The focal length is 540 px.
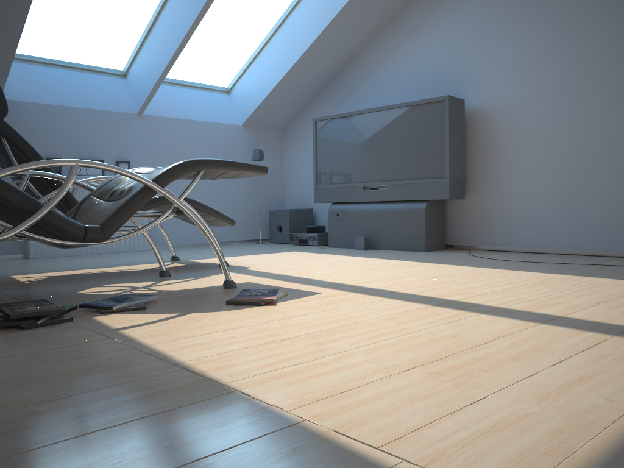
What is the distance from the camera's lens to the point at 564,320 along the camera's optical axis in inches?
79.1

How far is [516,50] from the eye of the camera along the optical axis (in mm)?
4860

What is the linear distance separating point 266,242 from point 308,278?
3.67 m

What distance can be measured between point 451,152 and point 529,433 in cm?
422

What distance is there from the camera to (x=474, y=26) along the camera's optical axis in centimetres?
516

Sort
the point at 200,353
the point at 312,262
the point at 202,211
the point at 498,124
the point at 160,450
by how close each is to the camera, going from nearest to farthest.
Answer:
the point at 160,450 < the point at 200,353 < the point at 202,211 < the point at 312,262 < the point at 498,124

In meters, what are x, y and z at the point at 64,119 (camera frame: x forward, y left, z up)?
(5.41, 2.48, 1.15)

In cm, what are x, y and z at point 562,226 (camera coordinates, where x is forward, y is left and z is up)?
(463, -215, 6)

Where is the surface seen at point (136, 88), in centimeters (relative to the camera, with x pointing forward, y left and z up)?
(590, 191, 159)

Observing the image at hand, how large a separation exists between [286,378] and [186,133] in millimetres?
5379

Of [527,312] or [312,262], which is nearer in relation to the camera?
[527,312]

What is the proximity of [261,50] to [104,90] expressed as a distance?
1879 millimetres

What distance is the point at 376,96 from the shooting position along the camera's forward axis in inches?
240

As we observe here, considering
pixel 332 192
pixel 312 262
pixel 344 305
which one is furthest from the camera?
pixel 332 192

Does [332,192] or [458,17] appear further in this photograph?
[332,192]

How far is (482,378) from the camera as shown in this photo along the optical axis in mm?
1347

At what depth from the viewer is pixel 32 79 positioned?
5.35 m

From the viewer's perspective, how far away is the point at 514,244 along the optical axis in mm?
4961

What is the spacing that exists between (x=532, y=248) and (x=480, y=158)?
988 mm

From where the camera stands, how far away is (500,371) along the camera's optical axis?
1.40m

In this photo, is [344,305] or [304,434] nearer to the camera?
[304,434]

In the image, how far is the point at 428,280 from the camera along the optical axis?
3176mm

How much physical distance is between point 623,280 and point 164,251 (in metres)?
4.34
